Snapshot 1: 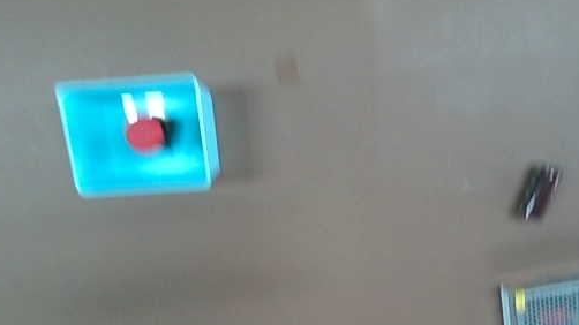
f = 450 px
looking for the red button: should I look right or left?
left
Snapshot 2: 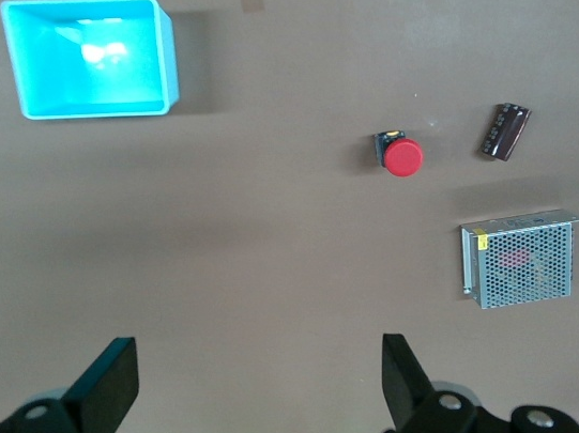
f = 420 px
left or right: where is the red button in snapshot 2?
right
